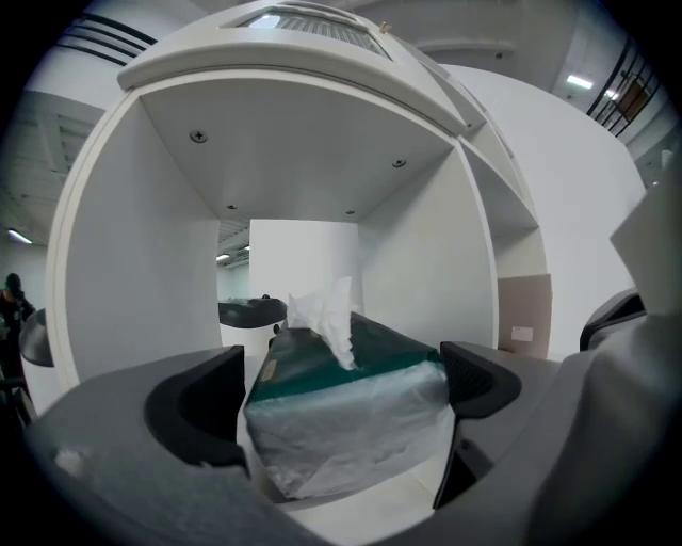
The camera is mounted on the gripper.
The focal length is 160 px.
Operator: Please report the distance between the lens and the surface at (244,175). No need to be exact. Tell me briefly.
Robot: Its depth is about 14 cm.
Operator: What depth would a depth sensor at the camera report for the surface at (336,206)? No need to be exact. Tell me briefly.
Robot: I'd say 24 cm.
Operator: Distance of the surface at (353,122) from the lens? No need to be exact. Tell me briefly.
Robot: Looks like 10 cm.
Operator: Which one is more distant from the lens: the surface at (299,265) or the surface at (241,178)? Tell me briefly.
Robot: The surface at (299,265) is further away.
